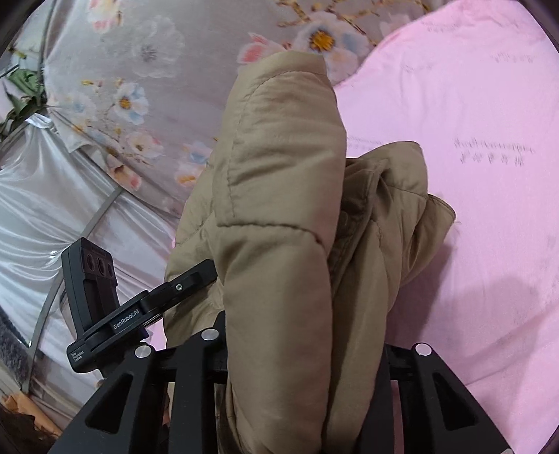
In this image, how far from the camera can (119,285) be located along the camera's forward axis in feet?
2.20

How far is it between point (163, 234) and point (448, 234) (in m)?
0.98

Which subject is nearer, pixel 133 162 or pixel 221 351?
pixel 221 351

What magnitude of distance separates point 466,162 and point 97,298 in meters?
0.36

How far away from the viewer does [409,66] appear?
0.30 m

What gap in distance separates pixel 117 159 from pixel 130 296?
0.57 meters

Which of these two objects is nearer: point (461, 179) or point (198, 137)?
point (461, 179)

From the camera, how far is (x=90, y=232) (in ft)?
2.11

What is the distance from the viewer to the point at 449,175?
0.16 m

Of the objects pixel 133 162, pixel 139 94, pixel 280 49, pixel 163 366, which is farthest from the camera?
pixel 133 162

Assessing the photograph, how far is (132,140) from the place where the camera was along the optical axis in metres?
0.69

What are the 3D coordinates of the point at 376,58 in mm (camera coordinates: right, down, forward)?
(244, -432, 408)

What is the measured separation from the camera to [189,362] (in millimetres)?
60

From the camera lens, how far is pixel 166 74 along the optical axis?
484 mm

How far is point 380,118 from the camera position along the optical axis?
1.019 ft

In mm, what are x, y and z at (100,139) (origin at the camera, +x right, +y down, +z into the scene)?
(-750, -381, 666)

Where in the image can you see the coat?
(279, 211)

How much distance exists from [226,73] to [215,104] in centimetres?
11.0
